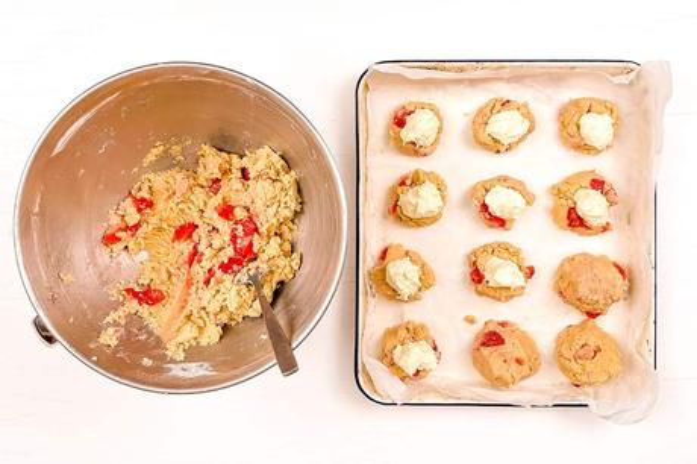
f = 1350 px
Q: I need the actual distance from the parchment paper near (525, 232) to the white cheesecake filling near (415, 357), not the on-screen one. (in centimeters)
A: Approximately 13.7 cm.
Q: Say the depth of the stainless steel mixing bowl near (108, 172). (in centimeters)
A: Close to 104.6 cm.
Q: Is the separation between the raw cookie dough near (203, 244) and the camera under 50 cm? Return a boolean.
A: false
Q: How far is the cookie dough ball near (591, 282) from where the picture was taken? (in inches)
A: Maybe 41.7 in.
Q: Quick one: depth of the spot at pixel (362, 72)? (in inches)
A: Maybe 43.2 in.
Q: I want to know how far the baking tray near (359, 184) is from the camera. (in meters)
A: About 1.056 m from the camera.
